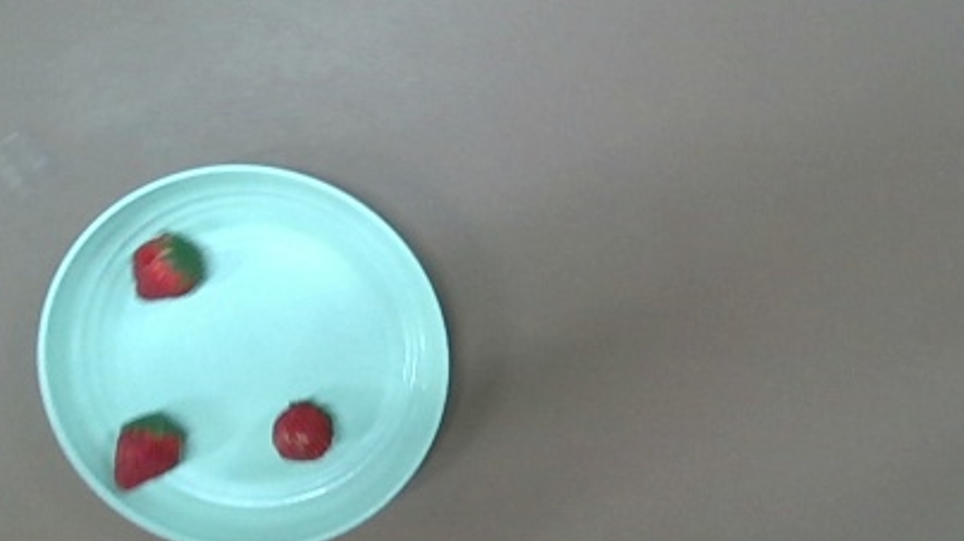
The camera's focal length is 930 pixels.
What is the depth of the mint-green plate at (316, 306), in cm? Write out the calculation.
True span ≈ 19.9 cm
Edges: (39, 359), (447, 359)
Apparent span = 447 − 39 = 408 px
Distance from the camera = focal length × true span / apparent span = 930 × 19.9 / 408 = 45.4 cm
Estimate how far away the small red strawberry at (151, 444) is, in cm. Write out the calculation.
True span ≈ 3.5 cm
Edges: (116, 462), (182, 429)
Apparent span = √((182 − 116)² + (462 − 429)²) = 74 px
Distance from the camera = focal length × true span / apparent span = 930 × 3.5 / 74 = 44.0 cm
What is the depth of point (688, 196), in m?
0.490
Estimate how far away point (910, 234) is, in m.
0.510
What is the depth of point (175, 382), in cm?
47.2
